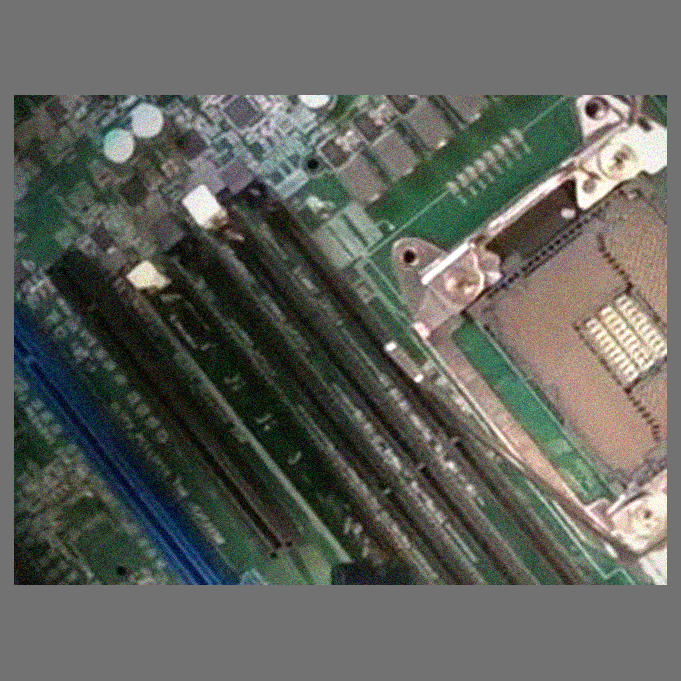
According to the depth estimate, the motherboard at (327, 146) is 22 cm from the camera.
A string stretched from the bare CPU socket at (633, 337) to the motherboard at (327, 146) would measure 9 cm.
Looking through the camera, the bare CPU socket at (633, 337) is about 22 cm away.
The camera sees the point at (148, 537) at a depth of 22 cm.
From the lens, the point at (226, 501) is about 22 cm away.
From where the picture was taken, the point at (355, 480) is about 23 cm away.
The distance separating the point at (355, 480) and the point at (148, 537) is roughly 5 cm.
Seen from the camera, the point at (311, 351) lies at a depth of 22 cm.
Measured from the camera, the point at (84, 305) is 22 cm away.
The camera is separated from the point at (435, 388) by 22 cm.
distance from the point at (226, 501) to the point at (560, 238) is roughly 10 cm
